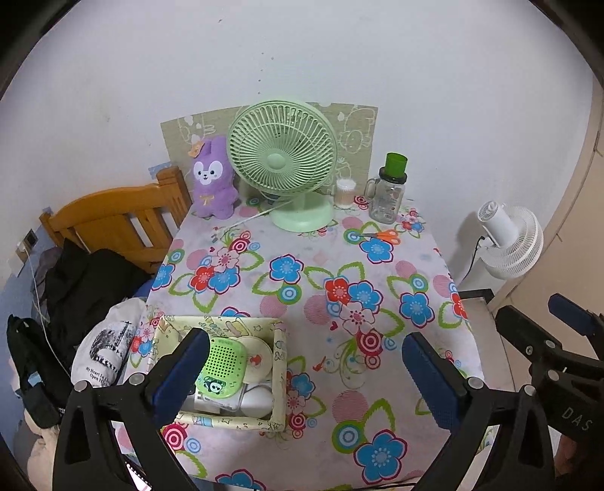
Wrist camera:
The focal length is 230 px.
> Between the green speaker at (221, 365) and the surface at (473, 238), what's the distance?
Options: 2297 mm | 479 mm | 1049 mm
1049 mm
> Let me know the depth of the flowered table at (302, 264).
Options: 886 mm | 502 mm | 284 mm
502 mm
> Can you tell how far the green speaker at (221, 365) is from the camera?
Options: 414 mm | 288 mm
288 mm
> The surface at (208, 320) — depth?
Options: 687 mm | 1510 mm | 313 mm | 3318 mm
313 mm
